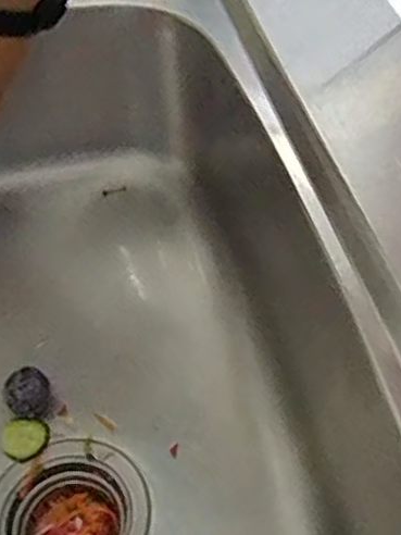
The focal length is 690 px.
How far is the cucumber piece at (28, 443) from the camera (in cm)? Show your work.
Edges: (1, 438), (50, 438)
True span ≈ 3.6 cm
Apparent span = 50 - 1 = 49 px
Distance = focal length * true span / apparent span = 690 * 3.6 / 49 = 50.7 cm
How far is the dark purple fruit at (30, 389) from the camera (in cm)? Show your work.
Edges: (27, 366), (27, 417)
True span ≈ 3.8 cm
Apparent span = 417 - 366 = 51 px
Distance = focal length * true span / apparent span = 690 * 3.8 / 51 = 51.4 cm
